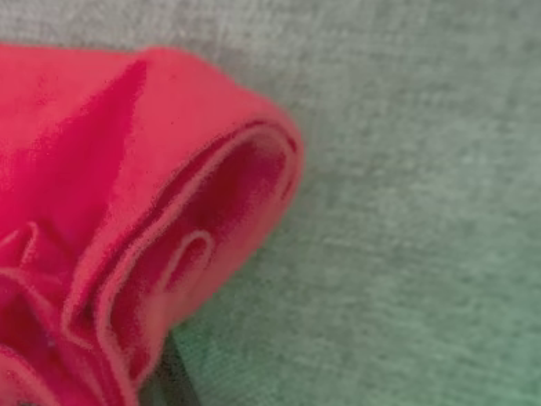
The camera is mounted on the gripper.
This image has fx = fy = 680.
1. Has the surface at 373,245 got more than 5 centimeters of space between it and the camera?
yes
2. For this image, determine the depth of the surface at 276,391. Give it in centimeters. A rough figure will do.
9 centimeters
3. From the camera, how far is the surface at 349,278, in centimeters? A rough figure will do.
9 centimeters
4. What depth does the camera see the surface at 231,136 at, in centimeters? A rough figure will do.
7 centimeters
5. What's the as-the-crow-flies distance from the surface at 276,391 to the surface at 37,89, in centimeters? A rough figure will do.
5 centimeters
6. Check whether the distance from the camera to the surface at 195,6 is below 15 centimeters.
yes
